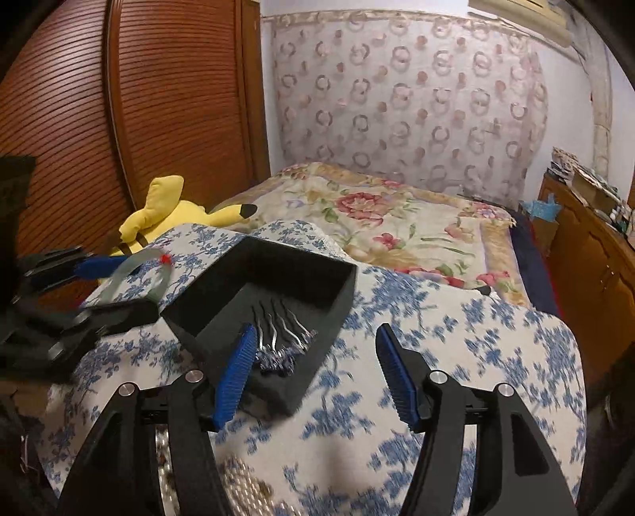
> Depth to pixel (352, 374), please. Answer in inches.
The camera is 7.6in from pixel (352, 374).
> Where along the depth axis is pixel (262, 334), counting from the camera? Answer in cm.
It's roughly 22.4cm from the lens.
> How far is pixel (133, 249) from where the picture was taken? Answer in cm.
That's 51.9cm.
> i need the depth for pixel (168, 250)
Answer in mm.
Its depth is about 355mm.
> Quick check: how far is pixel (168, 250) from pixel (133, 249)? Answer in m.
Best guess: 0.292m.
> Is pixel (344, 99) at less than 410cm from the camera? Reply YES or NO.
YES
